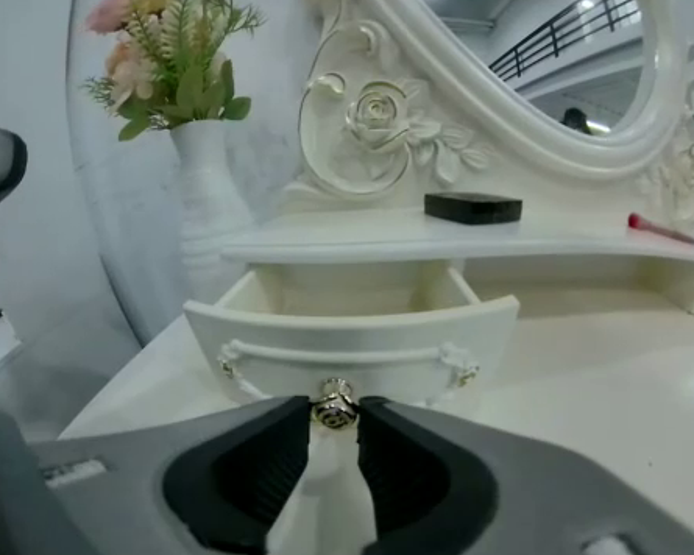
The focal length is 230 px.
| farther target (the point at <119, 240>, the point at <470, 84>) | The point at <119, 240> |
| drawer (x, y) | <354, 332> |
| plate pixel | Not found |
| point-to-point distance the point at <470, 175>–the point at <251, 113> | 10.9 inches |
